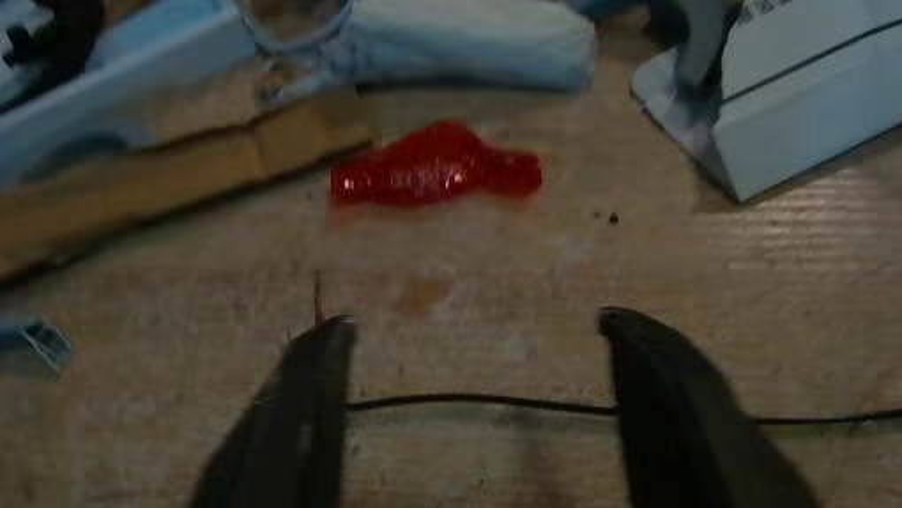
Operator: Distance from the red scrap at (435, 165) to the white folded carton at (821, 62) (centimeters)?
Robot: around 10.4 centimeters
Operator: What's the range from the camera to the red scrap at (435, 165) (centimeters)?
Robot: around 20.8 centimeters
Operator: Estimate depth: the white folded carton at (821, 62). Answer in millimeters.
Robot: around 182 millimeters
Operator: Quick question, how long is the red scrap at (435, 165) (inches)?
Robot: around 2.4 inches
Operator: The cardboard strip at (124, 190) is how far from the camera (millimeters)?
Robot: around 222 millimeters
